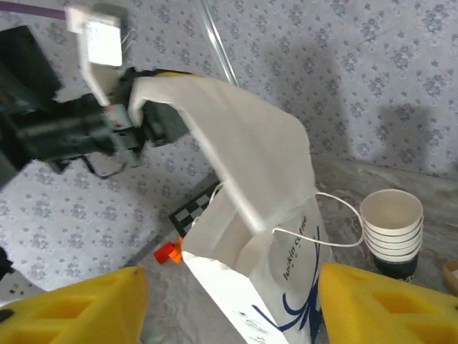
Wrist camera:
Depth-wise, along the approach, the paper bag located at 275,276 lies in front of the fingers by 19.3 centimetres.
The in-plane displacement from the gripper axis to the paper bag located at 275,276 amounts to 5.8 centimetres right and 19.6 centimetres down.
